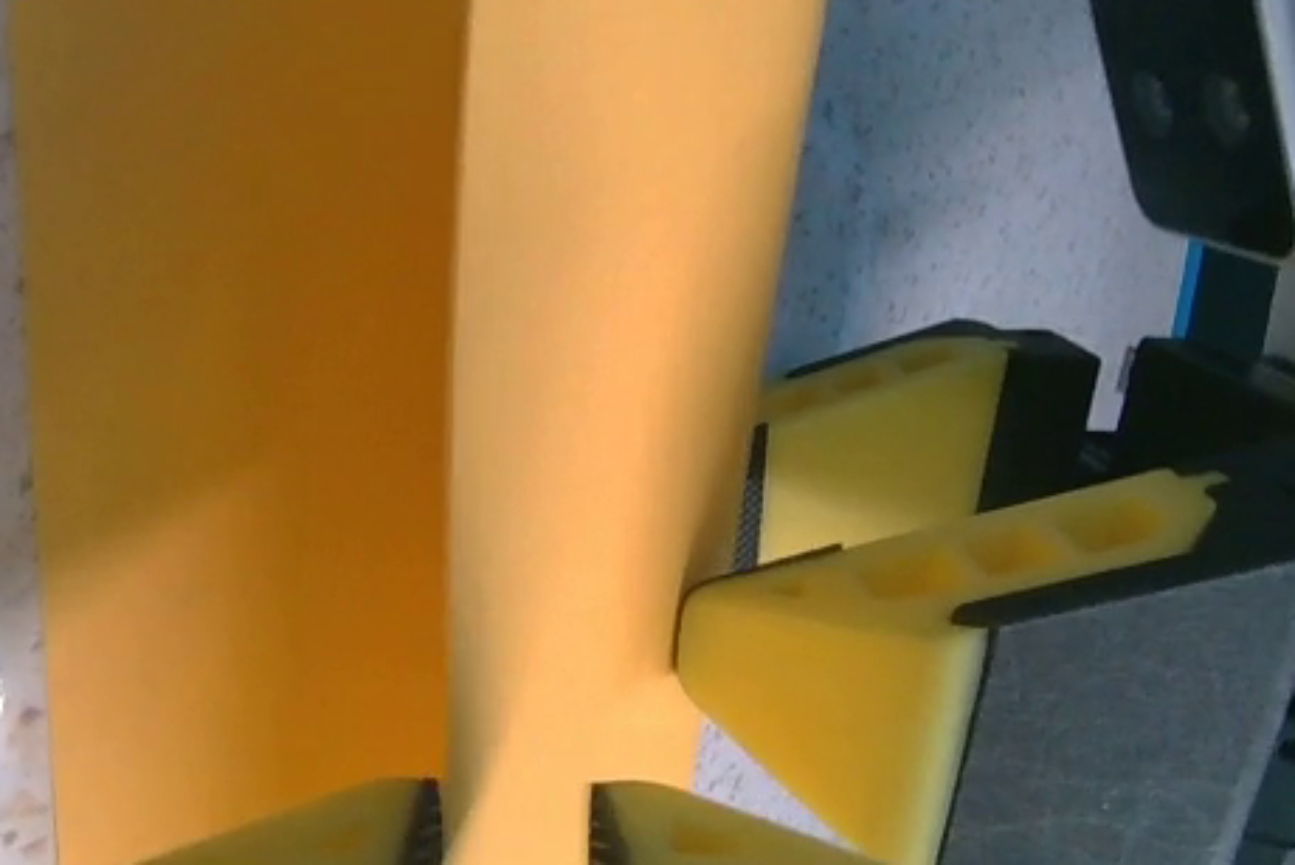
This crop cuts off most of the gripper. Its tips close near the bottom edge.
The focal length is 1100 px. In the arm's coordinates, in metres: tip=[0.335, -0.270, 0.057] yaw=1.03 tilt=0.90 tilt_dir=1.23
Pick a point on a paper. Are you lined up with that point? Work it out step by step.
Paper: pixel (640, 178)
Spot straight below the gripper: (470, 809)
Gap right in the image ≈ 0.026 m
Gap up in the image ≈ 0.053 m
Image right, in the arm's axes = (cos(yaw), sin(yaw)) = (cos(1.03), sin(1.03)) = (0.515, 0.857)
Image up, in the arm's axes = (-sin(yaw), cos(yaw)) = (-0.857, 0.515)
Move = gap right × image right + gap up × image up = 0.026 × (0.515, 0.857) + 0.053 × (-0.857, 0.515) = (-0.032, 0.050) m
Goal = tip + move = (0.335, -0.270) + (-0.032, 0.050) = (0.303, -0.220) m
Length of the move = √((-0.032)² + 0.050²) = 0.059 m
Lined up (within 0.02 m)? 0.059 ≥ 0.02, so no
